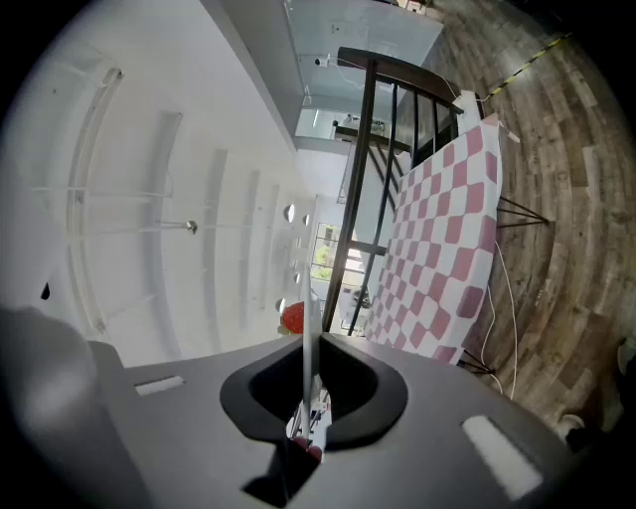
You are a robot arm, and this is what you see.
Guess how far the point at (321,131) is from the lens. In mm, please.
About 3067 mm
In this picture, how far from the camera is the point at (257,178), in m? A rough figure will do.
About 3.69 m
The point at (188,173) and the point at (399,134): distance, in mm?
About 3969 mm
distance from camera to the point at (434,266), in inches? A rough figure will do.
About 16 in
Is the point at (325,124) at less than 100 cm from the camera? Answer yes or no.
No
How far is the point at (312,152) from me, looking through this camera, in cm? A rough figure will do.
About 302 cm
